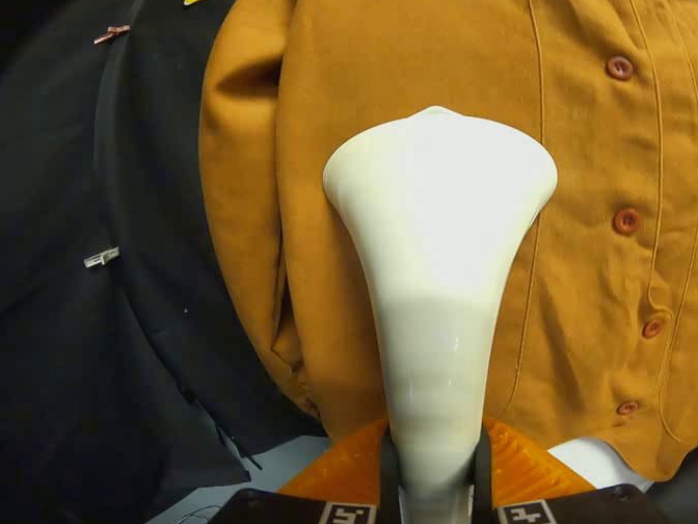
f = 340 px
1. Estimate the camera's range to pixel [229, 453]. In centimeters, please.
110.8 centimeters.
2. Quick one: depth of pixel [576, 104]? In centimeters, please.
12.2 centimeters.
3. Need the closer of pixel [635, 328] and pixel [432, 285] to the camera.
Pixel [432, 285].
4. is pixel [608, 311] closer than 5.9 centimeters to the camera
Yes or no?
No.
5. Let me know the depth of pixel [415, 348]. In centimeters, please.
10.9 centimeters.
